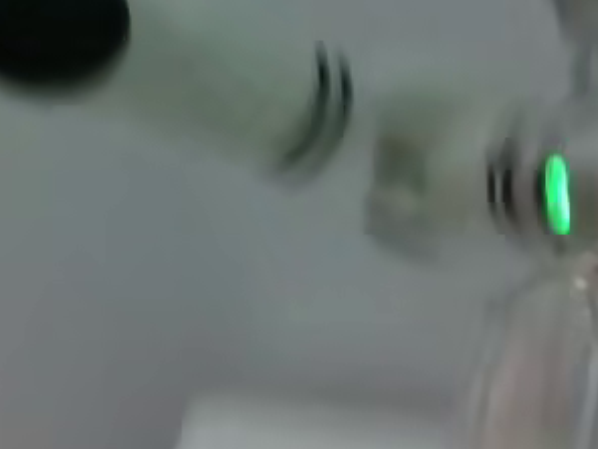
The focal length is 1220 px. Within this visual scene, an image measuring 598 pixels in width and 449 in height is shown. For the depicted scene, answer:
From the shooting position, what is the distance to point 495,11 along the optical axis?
2.424 ft

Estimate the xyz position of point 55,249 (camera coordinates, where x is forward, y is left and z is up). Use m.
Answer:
(0.812, 0.163, -0.017)

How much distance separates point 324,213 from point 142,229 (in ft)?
0.394

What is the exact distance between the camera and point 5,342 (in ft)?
2.762

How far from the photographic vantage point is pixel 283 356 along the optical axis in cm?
83.0

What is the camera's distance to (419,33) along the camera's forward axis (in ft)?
2.446

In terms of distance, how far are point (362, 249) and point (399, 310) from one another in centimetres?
4.9

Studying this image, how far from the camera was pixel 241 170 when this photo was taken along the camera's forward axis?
0.783 meters

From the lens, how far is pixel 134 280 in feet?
2.676

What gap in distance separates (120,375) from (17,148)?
173 millimetres

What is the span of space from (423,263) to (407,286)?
0.072 feet

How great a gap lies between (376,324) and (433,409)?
70mm

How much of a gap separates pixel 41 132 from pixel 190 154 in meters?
0.099

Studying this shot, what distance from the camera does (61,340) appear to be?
83.6 centimetres

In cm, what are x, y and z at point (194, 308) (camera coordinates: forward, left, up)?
(82.1, 7.0, -5.6)

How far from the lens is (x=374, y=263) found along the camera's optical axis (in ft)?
2.629

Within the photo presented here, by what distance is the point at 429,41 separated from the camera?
74.6 cm

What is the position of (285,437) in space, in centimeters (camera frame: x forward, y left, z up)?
(81.0, 0.9, -13.8)
